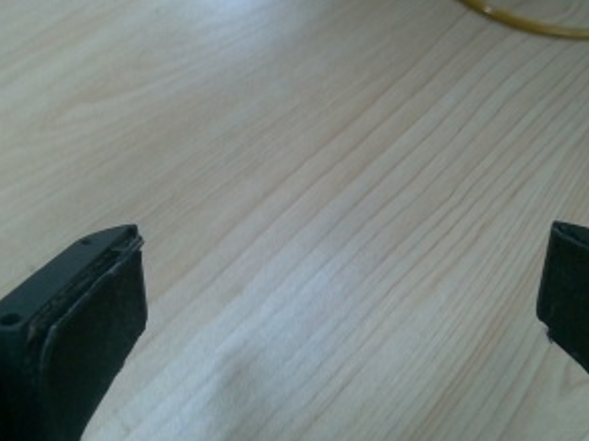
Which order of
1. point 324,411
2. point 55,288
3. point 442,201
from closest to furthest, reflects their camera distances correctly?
point 55,288
point 324,411
point 442,201

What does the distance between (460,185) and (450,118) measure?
35 mm

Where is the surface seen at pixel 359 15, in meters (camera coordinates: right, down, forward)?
(0.034, -0.109, 0.230)

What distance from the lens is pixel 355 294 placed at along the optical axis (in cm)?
16.7

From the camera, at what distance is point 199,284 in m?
0.17

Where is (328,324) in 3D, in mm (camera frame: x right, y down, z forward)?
(13, 39, 162)

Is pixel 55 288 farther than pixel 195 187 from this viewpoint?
No

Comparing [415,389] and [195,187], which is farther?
[195,187]

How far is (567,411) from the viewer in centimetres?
14.8

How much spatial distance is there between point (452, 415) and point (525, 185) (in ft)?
0.33

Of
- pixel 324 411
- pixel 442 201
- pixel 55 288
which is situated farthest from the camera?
pixel 442 201

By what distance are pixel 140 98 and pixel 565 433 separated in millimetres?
219

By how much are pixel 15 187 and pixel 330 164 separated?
0.14m

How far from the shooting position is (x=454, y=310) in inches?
6.44

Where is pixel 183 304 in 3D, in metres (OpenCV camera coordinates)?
(-0.042, 0.032, 0.167)

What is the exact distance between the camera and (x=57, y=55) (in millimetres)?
222

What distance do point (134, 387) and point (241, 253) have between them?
0.06 m

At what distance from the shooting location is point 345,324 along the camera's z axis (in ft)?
0.53

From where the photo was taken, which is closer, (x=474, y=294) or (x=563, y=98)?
(x=474, y=294)

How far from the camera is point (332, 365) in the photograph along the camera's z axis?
0.16 metres

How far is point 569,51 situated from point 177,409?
0.24 meters

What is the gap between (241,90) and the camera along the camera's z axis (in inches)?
8.27

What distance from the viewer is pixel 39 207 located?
0.18 meters
